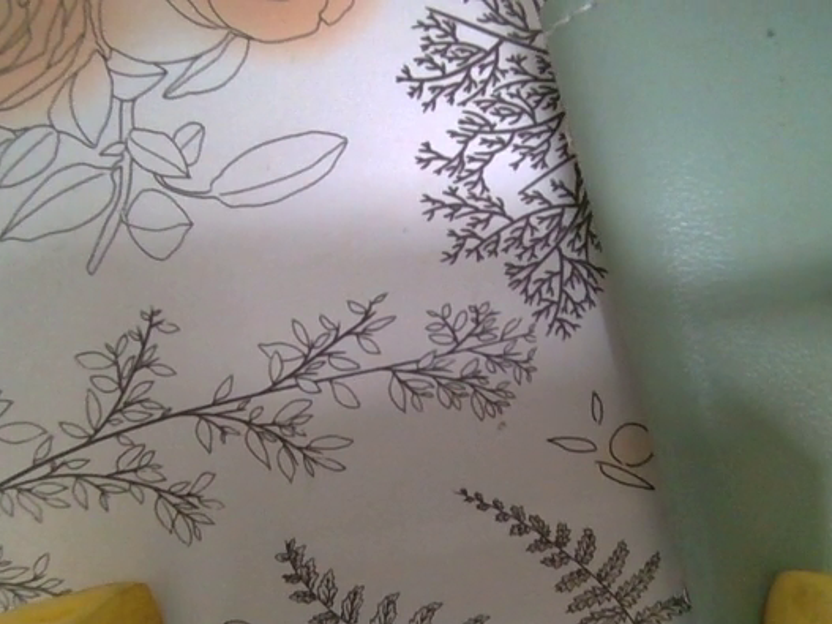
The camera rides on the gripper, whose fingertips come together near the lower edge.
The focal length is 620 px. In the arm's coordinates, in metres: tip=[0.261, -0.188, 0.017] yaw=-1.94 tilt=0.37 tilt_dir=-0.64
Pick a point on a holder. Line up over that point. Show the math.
Holder: at (758, 300)
Where the gripper would land: (456, 592)
Error right in the image ≈ 0.039 m
Error up in the image ≈ 0.045 m
Image right, in the arm's axes = (cos(yaw), sin(yaw)) = (cos(-1.94), sin(-1.94)) = (-0.361, -0.933)
Image up, in the arm's axes = (-sin(yaw), cos(yaw)) = (0.933, -0.361)
Move = error right * image right + error up * image up = 0.039 * (-0.361, -0.933) + 0.045 * (0.933, -0.361) = (0.028, -0.053) m
New position = tip + move = (0.261, -0.188) + (0.028, -0.053) = (0.289, -0.241) m
Length of the move = sqrt(0.028^2 + (-0.053)^2) = 0.060 m
Lined up before the move (within 0.02 m)? 0.060 >= 0.02, so no
